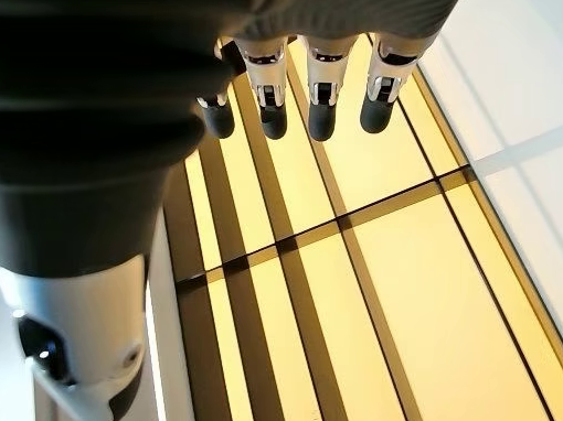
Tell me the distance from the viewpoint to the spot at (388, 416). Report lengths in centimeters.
71.9
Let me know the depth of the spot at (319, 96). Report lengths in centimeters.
17.1
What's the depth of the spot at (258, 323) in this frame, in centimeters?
86.8
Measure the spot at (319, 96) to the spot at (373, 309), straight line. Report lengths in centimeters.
70.0
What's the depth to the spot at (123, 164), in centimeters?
6.0
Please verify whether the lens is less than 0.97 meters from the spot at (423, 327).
Yes.
